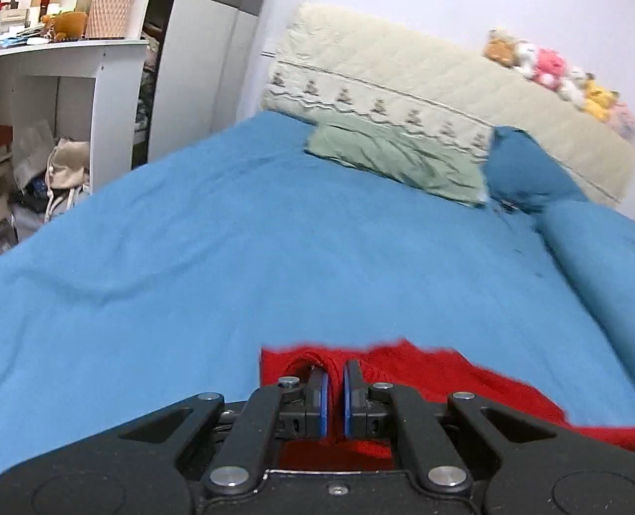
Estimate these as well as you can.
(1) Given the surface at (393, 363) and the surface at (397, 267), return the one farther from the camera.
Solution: the surface at (397, 267)
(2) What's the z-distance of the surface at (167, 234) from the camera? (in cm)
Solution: 60.1 cm
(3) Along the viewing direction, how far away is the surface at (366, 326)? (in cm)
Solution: 54.0 cm
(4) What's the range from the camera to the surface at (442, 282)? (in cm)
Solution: 72.5 cm
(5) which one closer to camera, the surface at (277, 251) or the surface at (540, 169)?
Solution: the surface at (277, 251)
